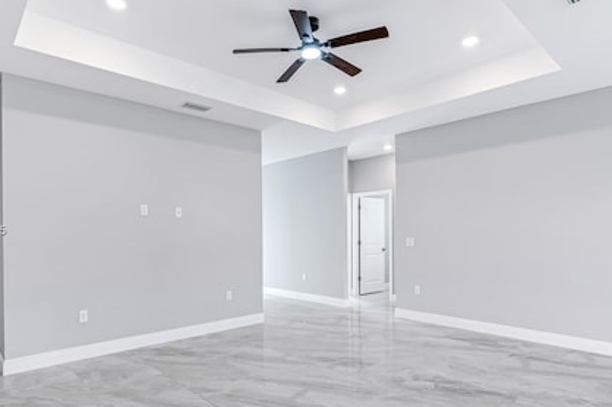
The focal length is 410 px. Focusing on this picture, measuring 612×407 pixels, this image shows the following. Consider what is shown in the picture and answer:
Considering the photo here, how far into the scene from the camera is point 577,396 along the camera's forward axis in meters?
3.20

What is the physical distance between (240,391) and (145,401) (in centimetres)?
73

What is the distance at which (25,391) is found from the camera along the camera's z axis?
3.15 m

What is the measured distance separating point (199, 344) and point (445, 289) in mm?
3308

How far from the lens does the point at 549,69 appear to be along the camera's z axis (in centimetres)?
409

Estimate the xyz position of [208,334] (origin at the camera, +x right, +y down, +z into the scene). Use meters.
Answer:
(-1.23, 1.65, 5.04)

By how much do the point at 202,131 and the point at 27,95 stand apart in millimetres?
1931

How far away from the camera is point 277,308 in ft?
22.3

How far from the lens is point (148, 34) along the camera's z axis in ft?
12.2

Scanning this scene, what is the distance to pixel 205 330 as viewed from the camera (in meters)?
5.06

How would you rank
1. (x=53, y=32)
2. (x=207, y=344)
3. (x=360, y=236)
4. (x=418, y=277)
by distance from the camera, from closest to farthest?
1. (x=53, y=32)
2. (x=207, y=344)
3. (x=418, y=277)
4. (x=360, y=236)

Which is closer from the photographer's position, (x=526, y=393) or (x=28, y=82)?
(x=526, y=393)

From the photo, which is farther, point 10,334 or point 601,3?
point 10,334

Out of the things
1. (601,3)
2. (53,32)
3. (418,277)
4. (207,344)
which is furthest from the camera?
(418,277)

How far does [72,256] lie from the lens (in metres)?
4.03

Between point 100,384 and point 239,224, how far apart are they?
272cm

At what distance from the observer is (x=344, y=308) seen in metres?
6.82

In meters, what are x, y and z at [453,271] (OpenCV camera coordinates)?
(1.95, 0.93, 5.60)

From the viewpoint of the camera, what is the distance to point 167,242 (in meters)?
4.83

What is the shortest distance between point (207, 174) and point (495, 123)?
366 centimetres

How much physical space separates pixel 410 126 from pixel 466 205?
1.32 meters

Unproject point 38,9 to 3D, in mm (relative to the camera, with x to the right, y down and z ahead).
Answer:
(-2113, -1517, 3282)

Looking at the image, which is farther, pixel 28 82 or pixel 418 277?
pixel 418 277
